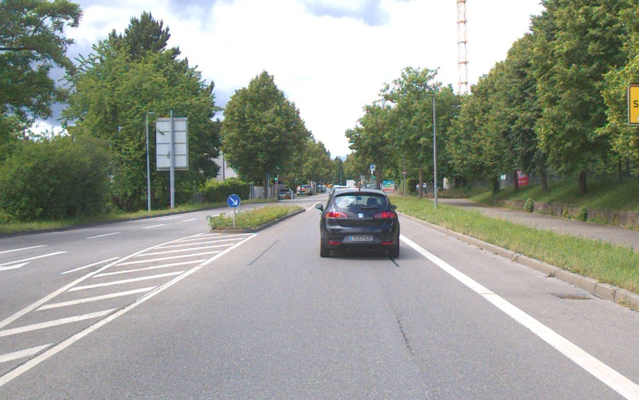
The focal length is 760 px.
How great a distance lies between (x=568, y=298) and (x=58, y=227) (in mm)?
24474

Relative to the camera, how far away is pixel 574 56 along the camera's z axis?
109 feet

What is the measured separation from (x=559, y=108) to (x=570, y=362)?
27.8 m

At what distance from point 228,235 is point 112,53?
127 ft

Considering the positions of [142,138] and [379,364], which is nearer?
[379,364]

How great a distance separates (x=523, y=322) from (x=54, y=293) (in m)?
6.43

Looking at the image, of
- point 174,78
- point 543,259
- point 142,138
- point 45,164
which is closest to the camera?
point 543,259

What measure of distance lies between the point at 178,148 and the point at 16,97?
27.7m

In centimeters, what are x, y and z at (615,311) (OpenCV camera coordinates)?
(356, 128, 907)

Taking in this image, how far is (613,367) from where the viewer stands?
639cm

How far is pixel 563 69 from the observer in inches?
1264

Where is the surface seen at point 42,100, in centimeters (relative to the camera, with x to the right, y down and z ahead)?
(-1015, -349, 2830)

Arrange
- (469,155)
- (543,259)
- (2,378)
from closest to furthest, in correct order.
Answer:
(2,378)
(543,259)
(469,155)

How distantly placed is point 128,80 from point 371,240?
153ft

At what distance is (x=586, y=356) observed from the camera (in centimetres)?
671

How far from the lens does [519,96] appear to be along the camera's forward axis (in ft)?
142

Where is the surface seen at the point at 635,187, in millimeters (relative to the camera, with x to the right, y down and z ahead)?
(14976, -574, 35493)

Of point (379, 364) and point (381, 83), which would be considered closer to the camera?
point (379, 364)

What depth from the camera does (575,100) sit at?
106ft

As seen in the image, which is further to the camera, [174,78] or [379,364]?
[174,78]

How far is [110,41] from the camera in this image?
211ft

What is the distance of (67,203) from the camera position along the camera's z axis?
33.1 metres

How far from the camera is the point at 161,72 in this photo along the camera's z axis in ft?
193
